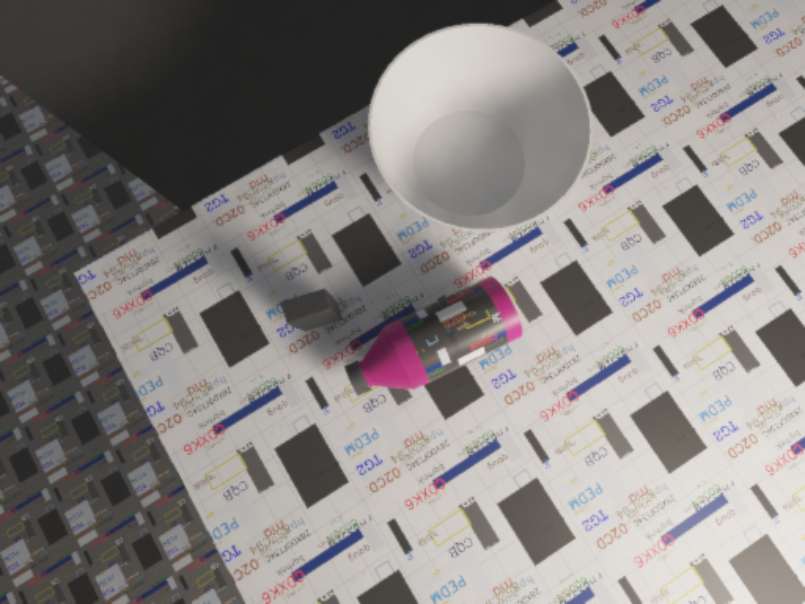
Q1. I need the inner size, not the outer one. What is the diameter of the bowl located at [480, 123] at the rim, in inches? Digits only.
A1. 8

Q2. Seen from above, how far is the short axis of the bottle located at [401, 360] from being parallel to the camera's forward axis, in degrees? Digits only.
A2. 26

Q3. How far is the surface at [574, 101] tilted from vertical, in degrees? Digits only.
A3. 21

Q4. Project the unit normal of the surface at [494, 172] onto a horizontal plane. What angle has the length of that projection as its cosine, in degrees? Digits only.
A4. 90

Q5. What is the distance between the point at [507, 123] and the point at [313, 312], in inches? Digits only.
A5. 11

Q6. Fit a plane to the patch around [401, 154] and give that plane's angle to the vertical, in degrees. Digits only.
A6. 31

